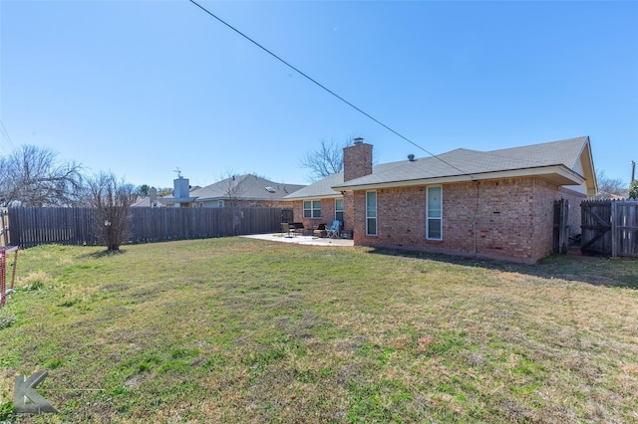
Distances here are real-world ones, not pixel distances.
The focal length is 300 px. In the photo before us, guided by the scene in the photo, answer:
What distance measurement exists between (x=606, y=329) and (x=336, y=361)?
3495 mm

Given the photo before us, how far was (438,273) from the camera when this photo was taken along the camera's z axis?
6.98m

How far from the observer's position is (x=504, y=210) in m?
8.41

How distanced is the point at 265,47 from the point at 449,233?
757cm

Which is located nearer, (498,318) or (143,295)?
(498,318)

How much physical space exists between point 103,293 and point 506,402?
6.41 m

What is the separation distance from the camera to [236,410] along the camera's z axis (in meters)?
2.25

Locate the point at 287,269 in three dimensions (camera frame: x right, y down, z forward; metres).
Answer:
(-0.81, 1.47, 7.58)

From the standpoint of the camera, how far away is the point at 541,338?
3.41m

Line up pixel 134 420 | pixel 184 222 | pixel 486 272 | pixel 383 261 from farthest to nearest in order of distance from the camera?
pixel 184 222, pixel 383 261, pixel 486 272, pixel 134 420

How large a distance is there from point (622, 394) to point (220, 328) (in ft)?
13.0

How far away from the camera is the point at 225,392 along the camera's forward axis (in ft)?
8.12

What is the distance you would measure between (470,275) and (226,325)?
550 cm

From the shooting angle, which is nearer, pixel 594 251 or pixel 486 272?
pixel 486 272

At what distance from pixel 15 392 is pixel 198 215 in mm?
16735

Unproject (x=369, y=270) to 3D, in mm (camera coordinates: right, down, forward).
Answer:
(1257, 1456, 7371)

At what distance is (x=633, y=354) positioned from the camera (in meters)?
3.04

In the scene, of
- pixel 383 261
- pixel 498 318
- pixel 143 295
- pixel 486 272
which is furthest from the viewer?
pixel 383 261

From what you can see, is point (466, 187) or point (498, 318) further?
point (466, 187)

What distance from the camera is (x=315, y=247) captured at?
12.1 meters

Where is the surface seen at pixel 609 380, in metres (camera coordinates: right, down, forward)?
(2.55, 1.48, 2.59)

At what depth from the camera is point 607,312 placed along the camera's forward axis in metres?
4.32

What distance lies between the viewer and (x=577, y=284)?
5992 mm
